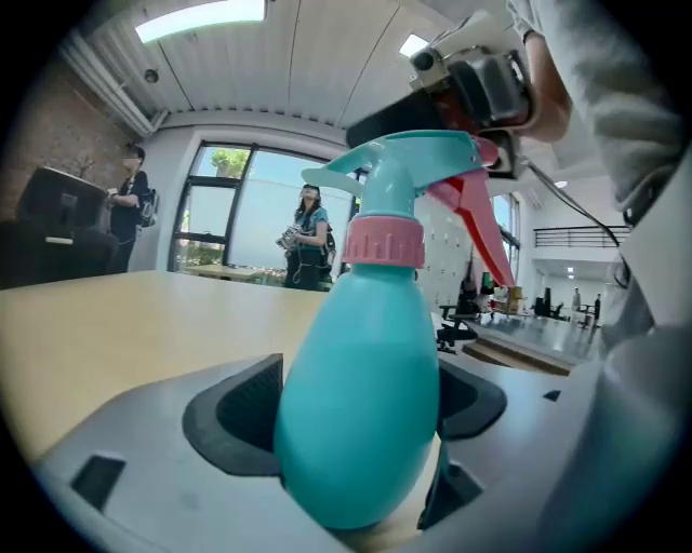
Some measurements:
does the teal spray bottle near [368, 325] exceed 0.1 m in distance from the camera No.
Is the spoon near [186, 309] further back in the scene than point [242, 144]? No spoon visible.
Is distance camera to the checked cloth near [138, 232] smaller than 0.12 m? Not in the image.
